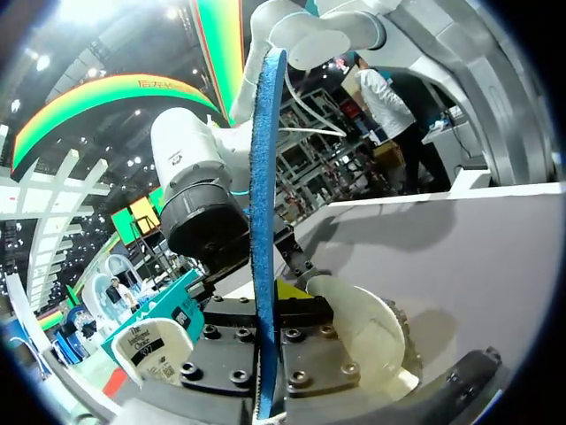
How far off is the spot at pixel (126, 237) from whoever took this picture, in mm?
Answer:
roughly 5126 millimetres
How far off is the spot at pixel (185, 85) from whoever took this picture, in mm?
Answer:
roughly 3659 millimetres
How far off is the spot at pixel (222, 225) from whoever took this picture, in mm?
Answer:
roughly 149 millimetres
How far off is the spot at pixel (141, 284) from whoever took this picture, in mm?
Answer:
roughly 4247 millimetres
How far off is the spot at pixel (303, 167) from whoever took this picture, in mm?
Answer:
roughly 2355 millimetres
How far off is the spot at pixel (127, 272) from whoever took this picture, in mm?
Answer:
roughly 4156 millimetres
